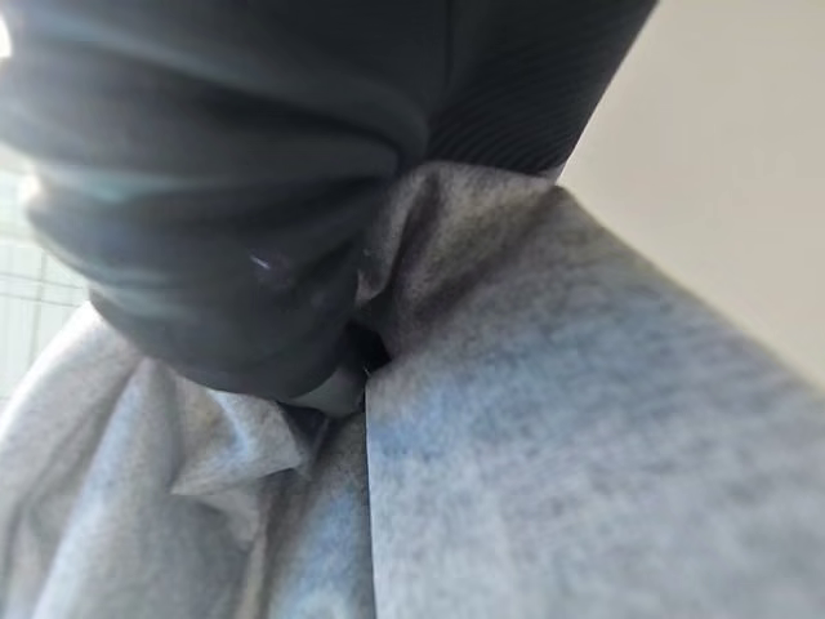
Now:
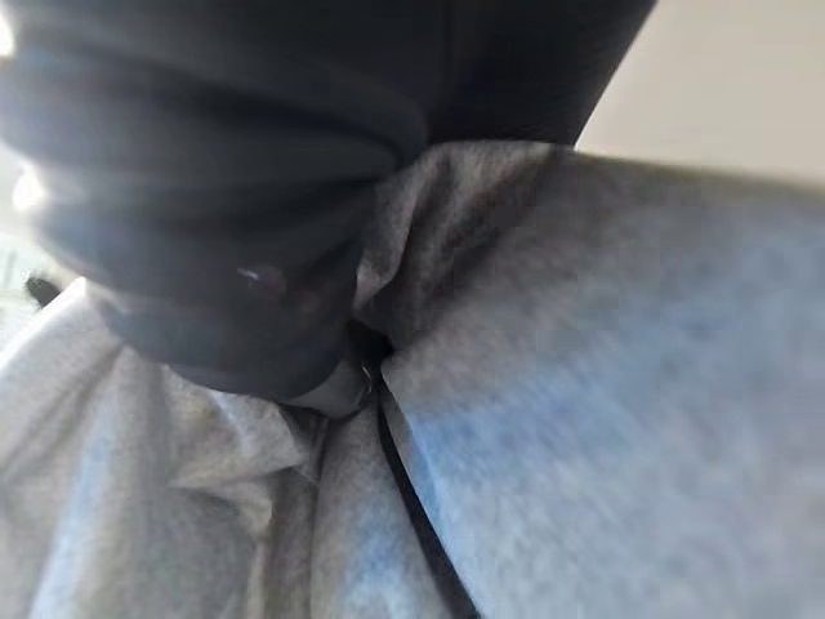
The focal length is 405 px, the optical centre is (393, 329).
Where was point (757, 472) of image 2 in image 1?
out of view
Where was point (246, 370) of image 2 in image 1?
on the gripper
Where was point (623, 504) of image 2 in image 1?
out of view
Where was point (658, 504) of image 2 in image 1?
out of view
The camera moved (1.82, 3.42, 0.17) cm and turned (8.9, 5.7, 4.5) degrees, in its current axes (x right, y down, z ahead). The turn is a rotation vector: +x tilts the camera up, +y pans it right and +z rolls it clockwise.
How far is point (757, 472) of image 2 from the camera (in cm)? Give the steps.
Match in image 1: out of view, so can't triangulate
Depth by eye ≈ 5.0 cm
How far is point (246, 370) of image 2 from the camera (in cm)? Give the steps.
Match in image 1: it moves with the camera, so can't triangulate
Depth by eye ≈ 7.1 cm
